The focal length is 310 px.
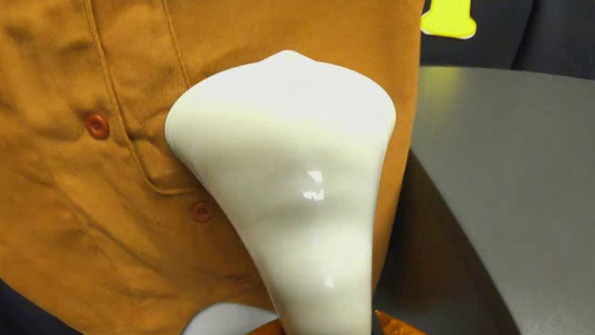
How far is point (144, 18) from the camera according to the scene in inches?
4.19

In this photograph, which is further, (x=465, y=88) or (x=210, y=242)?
(x=465, y=88)

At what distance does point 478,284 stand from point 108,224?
8.33 inches

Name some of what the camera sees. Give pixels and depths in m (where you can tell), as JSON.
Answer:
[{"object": "orange-brown button-up shirt", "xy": [196, 73], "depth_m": 0.129}, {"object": "glossy cream-white garment steamer", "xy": [291, 167]}, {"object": "flat grey panel", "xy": [552, 205], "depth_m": 0.142}]

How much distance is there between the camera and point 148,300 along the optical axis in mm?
205

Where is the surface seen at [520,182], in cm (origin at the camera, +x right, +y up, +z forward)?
(14.4, -0.8, 16.1)

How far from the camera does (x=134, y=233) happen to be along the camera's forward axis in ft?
0.549

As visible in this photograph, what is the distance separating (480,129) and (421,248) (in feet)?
0.379

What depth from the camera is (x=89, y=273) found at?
18.1 centimetres

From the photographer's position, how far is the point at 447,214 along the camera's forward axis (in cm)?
15.2

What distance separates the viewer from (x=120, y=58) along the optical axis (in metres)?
0.114

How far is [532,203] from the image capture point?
0.477 ft

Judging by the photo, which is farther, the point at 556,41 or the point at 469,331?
the point at 556,41

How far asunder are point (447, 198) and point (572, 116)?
23.8 centimetres

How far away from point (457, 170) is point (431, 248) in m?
0.060

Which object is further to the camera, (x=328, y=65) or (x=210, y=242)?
(x=210, y=242)

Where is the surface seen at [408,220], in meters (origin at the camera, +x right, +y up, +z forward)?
(0.081, -0.044, 0.211)

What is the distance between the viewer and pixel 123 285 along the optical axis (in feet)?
0.642
